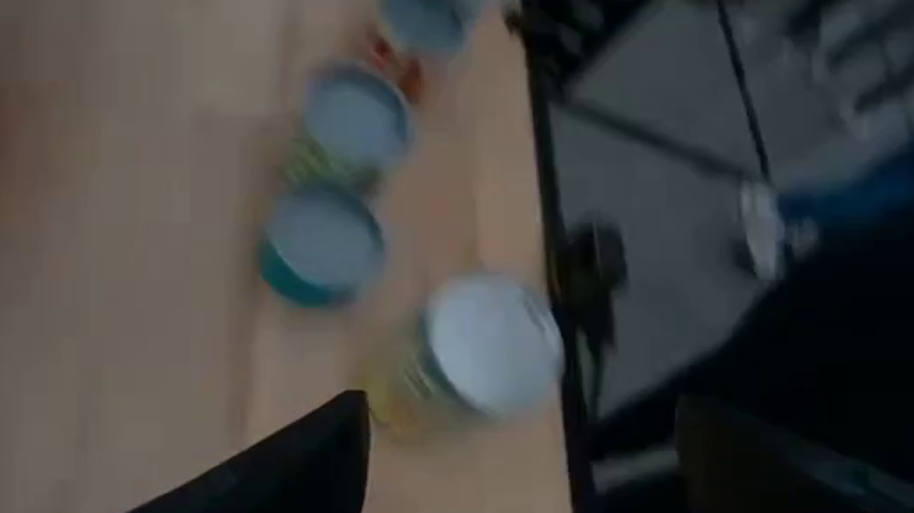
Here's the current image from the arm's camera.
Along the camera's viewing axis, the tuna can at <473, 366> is 24.6 cm out.
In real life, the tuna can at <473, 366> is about 9.2 cm long.
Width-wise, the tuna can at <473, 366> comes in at 6.0 cm.
